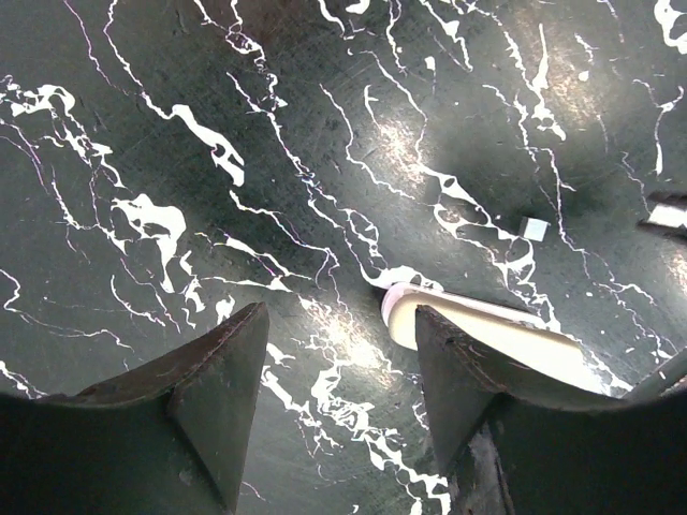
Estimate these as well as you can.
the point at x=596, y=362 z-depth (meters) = 0.28
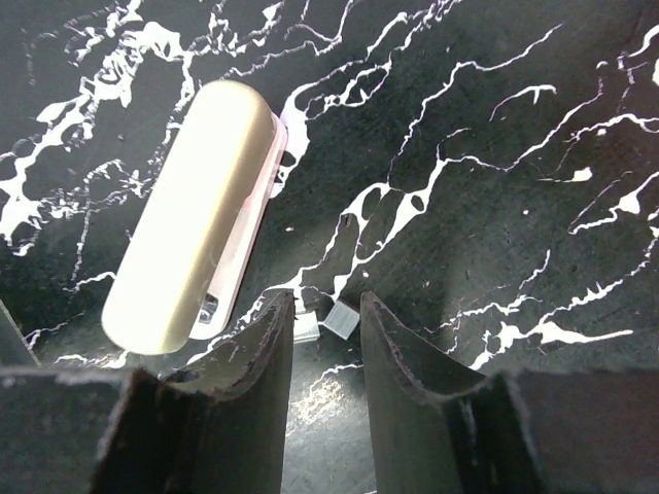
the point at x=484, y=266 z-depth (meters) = 0.17
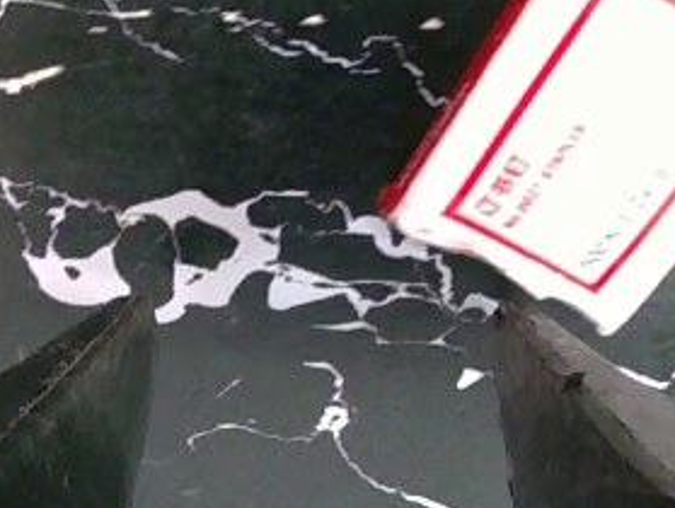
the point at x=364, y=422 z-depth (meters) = 0.17
